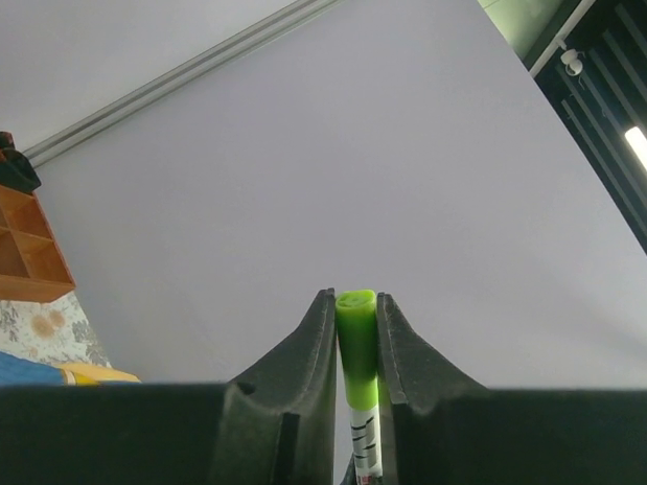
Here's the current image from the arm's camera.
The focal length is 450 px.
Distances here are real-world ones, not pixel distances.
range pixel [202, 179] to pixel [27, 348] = 403mm
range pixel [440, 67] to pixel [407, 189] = 255mm
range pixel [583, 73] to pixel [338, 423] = 2426mm
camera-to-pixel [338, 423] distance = 839mm
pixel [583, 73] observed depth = 2346mm
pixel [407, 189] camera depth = 855mm
